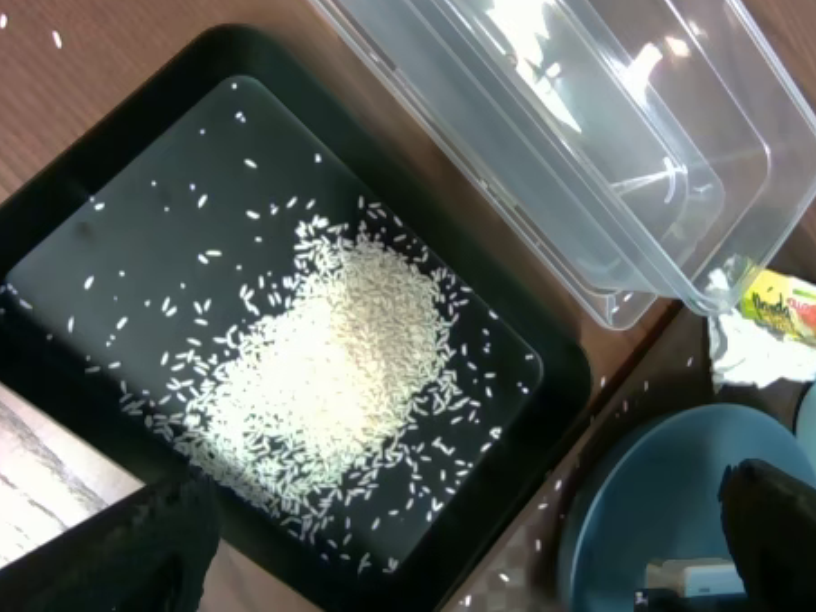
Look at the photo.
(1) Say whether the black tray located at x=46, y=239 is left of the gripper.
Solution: yes
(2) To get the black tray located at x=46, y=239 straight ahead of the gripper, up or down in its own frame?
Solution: For pointing at the black tray located at x=46, y=239, the required vertical shift in gripper coordinates is down.
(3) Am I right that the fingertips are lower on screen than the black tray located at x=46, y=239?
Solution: Yes.
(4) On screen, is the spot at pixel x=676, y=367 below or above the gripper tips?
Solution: The spot at pixel x=676, y=367 appears above the gripper tips in the image.
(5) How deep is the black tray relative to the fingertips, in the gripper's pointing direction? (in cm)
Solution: The forward distance from the fingertips along the gripper's pointing direction to the black tray is 18.2 cm.
